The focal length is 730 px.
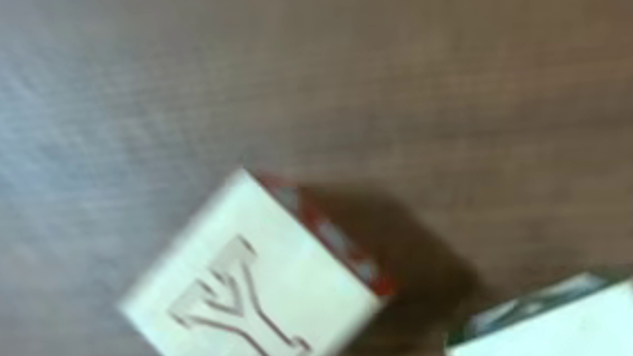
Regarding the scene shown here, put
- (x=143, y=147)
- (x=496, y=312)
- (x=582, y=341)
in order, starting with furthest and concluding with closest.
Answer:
(x=143, y=147), (x=496, y=312), (x=582, y=341)

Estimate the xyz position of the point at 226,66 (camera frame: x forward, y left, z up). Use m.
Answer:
(0.149, 0.018, 0.023)

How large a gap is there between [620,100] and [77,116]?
10.9 cm

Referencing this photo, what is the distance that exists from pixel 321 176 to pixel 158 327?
44 mm

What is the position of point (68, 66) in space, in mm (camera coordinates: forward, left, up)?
(157, 52, 24)

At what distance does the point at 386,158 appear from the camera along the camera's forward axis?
0.460 feet

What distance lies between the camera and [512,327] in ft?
0.343

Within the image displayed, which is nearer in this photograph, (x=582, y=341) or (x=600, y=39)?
(x=582, y=341)

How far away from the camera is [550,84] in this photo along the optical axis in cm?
13.4

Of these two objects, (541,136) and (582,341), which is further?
(541,136)

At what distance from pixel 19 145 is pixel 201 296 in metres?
0.067

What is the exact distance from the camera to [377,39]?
0.467 feet

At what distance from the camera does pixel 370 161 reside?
5.55 inches

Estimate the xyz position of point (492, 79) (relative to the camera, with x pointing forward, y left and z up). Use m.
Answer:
(0.137, -0.034, 0.019)

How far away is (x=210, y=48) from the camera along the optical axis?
0.150 m

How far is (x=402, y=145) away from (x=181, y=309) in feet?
0.170

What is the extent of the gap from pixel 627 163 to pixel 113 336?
0.345 ft

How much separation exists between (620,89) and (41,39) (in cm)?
11.9

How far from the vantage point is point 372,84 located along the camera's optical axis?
0.142m

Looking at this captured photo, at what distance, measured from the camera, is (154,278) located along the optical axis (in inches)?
4.61

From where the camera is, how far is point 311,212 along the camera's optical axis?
0.133m

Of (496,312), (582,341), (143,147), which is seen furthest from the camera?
(143,147)

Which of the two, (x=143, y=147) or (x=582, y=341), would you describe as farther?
(x=143, y=147)
